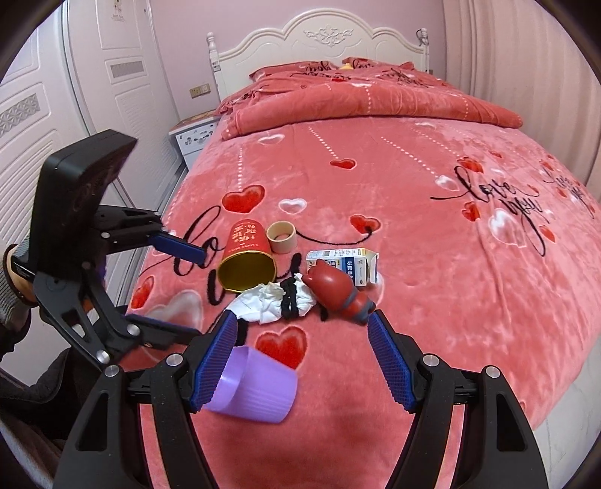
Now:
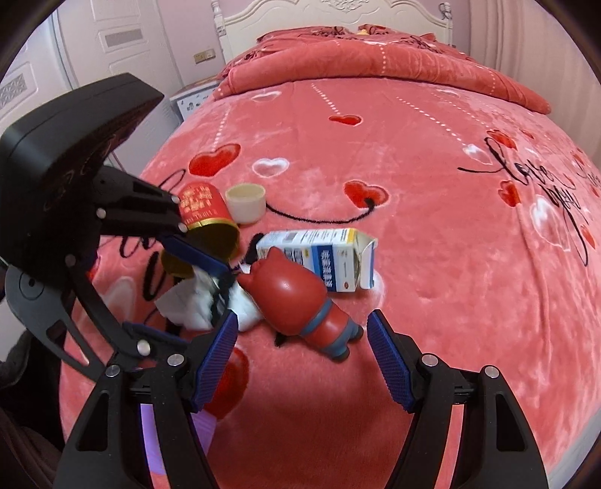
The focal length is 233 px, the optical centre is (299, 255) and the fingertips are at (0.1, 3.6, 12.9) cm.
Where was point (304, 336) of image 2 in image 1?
[342, 310]
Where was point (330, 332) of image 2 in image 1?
[358, 306]
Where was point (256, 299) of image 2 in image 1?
[314, 290]
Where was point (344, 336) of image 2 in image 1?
[366, 307]
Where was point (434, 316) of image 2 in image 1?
[417, 295]
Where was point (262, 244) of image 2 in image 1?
[309, 258]
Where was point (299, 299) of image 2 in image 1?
[339, 287]
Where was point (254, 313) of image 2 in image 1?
[310, 302]
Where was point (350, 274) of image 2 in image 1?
[363, 274]
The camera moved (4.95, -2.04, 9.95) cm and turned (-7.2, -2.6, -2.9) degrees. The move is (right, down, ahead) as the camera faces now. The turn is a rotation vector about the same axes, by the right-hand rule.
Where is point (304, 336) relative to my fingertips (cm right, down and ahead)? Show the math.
Match in image 1: (342, 310)
Lens distortion: small
Corrected for the turn = (342, 310) rotated by (7.2, 2.6, 2.9) degrees = (350, 283)
Shift in y = 283 - 336 = -53 px
Pixels from centre = 283 - 255 = 28 px
Depth = (focal length * move down - pixels from centre * move ahead) / shift = (233 * (-2.04) - 28 * 9.95) / (-53) = (-475.32 - 278.6) / (-53) = -753.92 / (-53) = 14.2 cm
Right of the camera ~ 0.3 cm
Down from the camera ~ 5.2 cm
Offset = (right, down, depth) - fingertips = (0.3, 5.2, 14.2) - (0.1, 3.6, 12.9) = (0.2, 1.6, 1.3) cm
If I closed now, would that point be between the fingertips? no
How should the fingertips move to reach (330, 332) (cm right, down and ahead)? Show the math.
Match in image 1: (358, 306)
Lens distortion: small
Corrected for the turn = (358, 306) rotated by (7.2, 2.6, 2.9) degrees = (366, 280)
Shift in y = 280 - 332 = -52 px
Pixels from centre = 280 - 255 = 25 px
Depth = (focal length * move down - pixels from centre * move ahead) / shift = (233 * (-2.04) - 25 * 9.95) / (-52) = (-475.32 - 248.75) / (-52) = -724.07 / (-52) = 13.9 cm
Right of the camera ~ 1.9 cm
Down from the camera ~ 4.8 cm
Offset = (right, down, depth) - fingertips = (1.9, 4.8, 13.9) - (0.1, 3.6, 12.9) = (1.8, 1.2, 1.0) cm
If I closed now, would that point be between the fingertips? maybe
